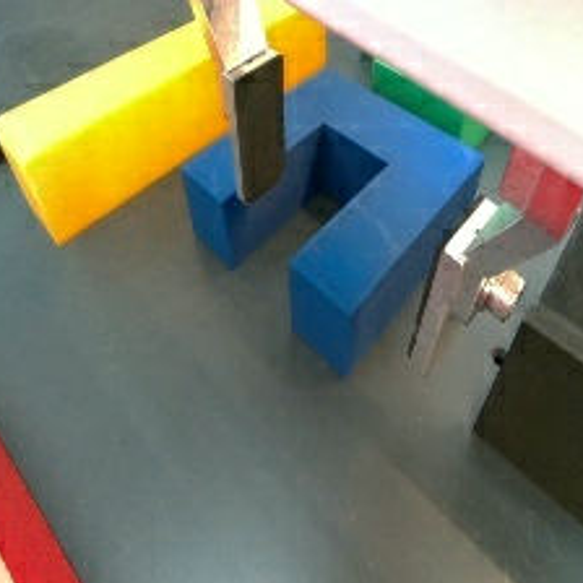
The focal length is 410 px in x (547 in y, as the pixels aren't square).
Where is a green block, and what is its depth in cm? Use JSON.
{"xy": [389, 81], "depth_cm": 23.2}
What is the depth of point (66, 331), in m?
0.18
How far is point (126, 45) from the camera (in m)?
0.27
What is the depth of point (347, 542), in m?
0.13
